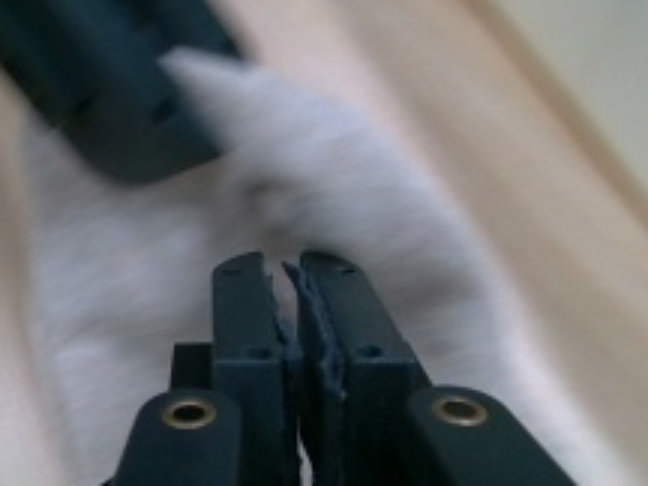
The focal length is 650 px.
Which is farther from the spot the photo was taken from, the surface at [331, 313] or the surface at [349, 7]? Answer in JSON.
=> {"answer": "surface at [349, 7]"}
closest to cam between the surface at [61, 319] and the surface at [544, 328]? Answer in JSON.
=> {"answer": "surface at [61, 319]"}
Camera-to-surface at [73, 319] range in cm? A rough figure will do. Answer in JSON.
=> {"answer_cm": 10}
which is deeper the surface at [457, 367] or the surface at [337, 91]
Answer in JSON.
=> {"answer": "surface at [337, 91]"}
